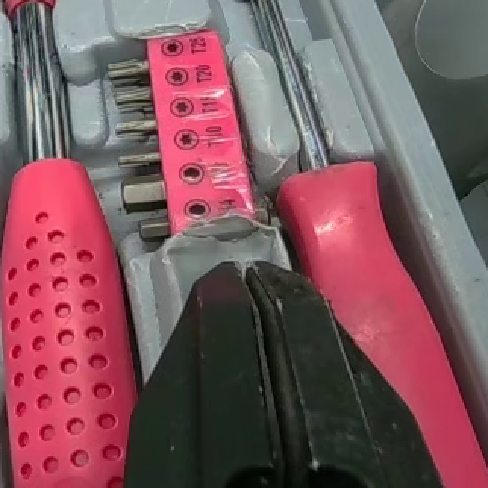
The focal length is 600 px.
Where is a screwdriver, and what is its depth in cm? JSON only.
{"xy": [331, 212], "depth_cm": 10.7}
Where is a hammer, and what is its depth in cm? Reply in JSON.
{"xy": [71, 391], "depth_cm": 9.3}
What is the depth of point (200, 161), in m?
0.112
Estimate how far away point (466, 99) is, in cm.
25.9
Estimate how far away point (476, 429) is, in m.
0.095
